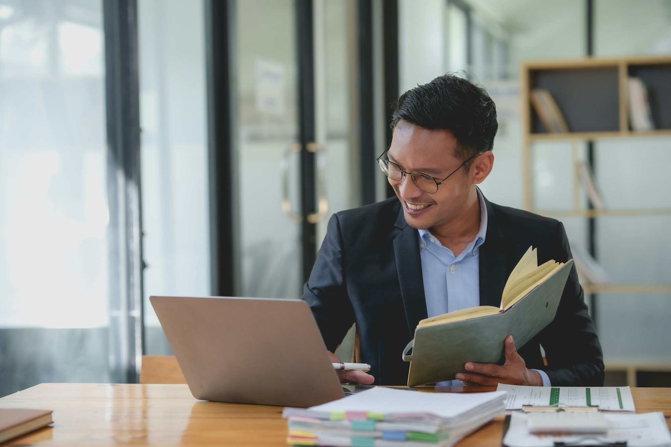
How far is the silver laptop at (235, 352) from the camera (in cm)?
249.6
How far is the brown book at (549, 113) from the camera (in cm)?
462.4
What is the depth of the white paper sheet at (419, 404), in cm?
240.1
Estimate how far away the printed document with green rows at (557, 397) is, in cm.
254.0
